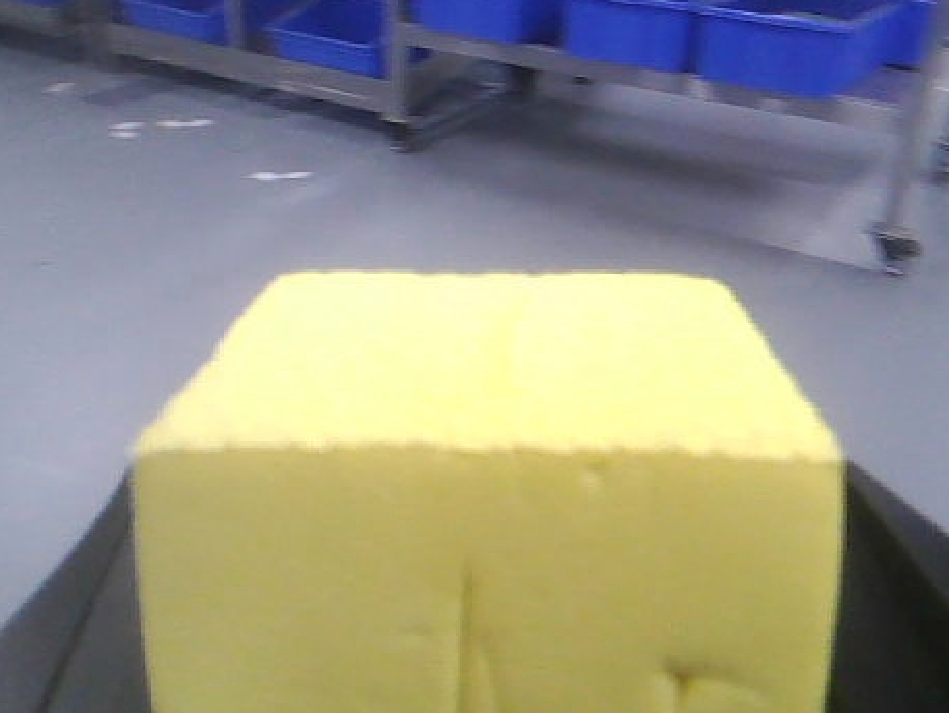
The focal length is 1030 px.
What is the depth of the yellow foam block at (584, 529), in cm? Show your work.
True size ≈ 5.4 cm
Opposite edges: (137, 529), (840, 529)
Apparent size = 840 - 137 = 703 px
Distance = focal length × true size / apparent size = 1030 × 5.4 / 703 = 7.9 cm
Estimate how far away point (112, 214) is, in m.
2.51
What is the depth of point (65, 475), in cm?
166.2
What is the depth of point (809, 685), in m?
0.08
